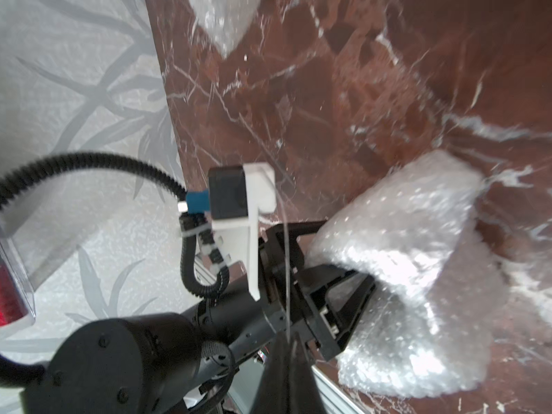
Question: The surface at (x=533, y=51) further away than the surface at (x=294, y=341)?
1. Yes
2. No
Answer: 1. Yes

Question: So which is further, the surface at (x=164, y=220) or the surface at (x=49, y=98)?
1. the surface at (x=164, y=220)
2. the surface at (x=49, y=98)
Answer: 1. the surface at (x=164, y=220)

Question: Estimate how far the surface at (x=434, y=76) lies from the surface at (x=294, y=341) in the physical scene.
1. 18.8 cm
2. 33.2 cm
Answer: 1. 18.8 cm

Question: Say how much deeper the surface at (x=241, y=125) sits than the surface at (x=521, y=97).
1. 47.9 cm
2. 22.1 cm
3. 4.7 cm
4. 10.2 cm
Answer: 2. 22.1 cm

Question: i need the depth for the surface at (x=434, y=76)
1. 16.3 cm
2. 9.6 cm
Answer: 1. 16.3 cm

